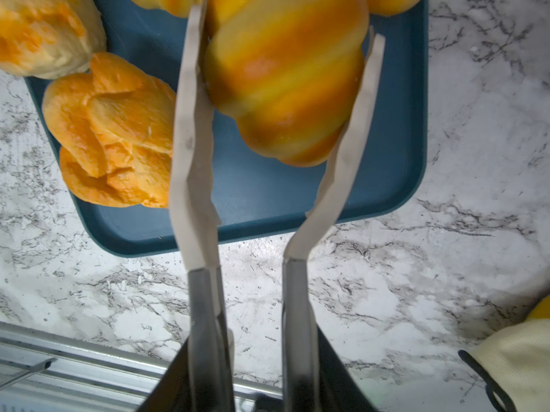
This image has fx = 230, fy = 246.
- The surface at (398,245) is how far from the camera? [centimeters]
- About 20.5 cm from the camera.
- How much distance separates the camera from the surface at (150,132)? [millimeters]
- Maybe 123 mm.
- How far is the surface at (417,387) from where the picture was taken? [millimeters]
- Roughly 251 mm.
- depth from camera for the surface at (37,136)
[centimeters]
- The camera is 17.1 cm from the surface at (37,136).
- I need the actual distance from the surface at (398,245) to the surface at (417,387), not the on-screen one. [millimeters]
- The distance is about 153 mm.
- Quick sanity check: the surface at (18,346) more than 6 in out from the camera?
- yes
